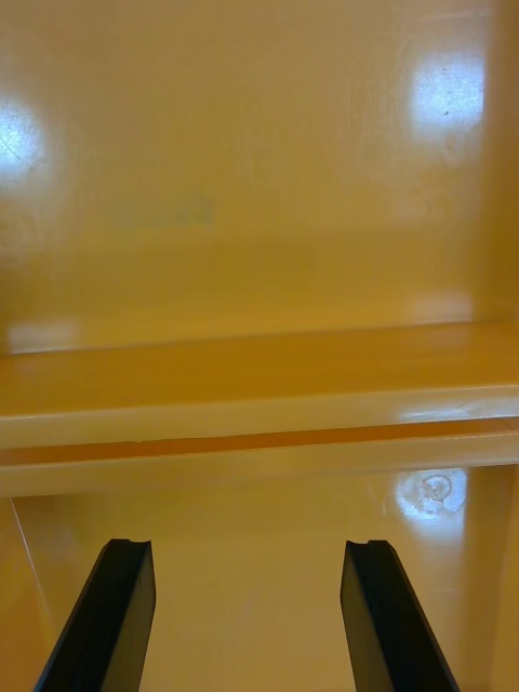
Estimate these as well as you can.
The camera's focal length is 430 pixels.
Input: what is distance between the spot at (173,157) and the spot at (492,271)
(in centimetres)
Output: Roughly 16.4cm.
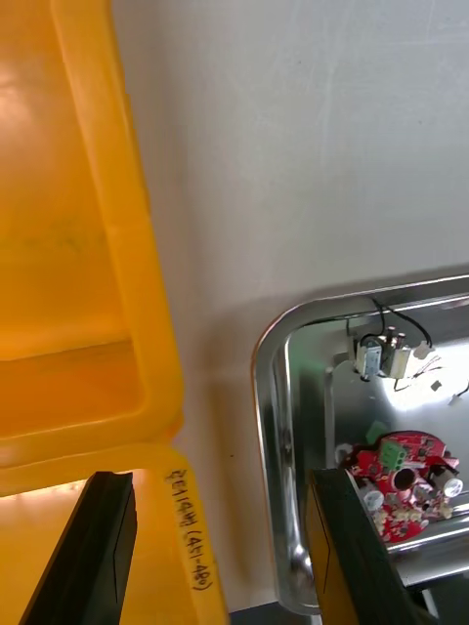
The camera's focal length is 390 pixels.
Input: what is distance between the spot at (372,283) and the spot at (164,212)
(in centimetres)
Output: Roughly 13.1cm.
